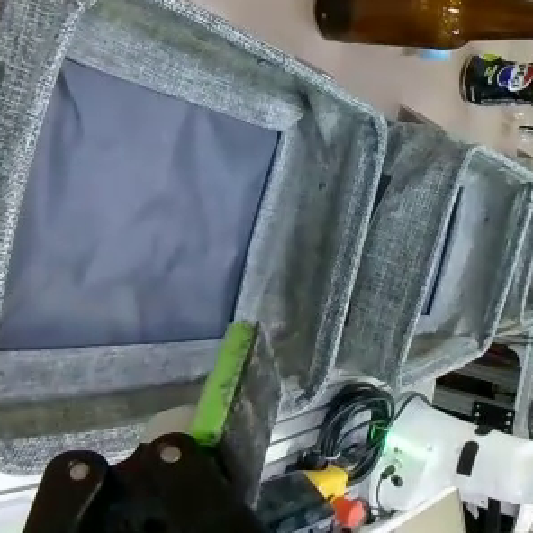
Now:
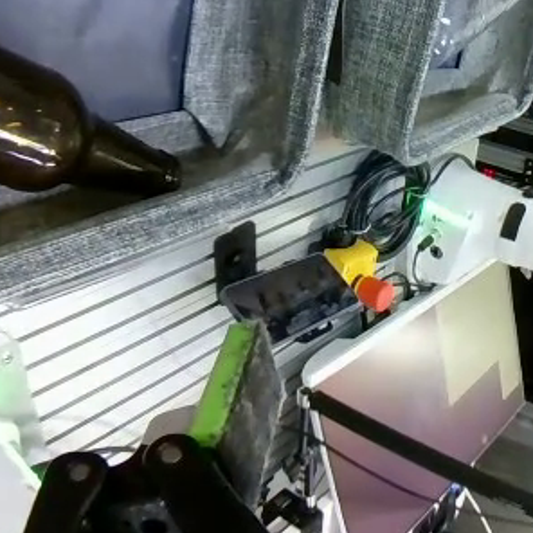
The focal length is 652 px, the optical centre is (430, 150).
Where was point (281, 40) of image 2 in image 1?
[308, 289]
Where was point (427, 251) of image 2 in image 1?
[389, 479]
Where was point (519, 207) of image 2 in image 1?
[472, 445]
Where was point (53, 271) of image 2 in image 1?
hidden
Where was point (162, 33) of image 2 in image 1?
[223, 275]
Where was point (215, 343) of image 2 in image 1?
out of view
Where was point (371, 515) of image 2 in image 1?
out of view
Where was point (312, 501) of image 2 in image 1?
out of view
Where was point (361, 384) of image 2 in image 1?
out of view
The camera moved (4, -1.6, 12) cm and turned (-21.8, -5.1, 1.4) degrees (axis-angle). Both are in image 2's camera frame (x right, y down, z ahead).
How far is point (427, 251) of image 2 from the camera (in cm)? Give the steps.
In image 1: (389, 479)
Lens distortion: too large to triangulate
Estimated depth ≈ 99.3 cm
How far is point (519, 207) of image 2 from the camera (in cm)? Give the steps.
In image 1: (472, 445)
Lens distortion: too large to triangulate
Estimated depth ≈ 94.0 cm
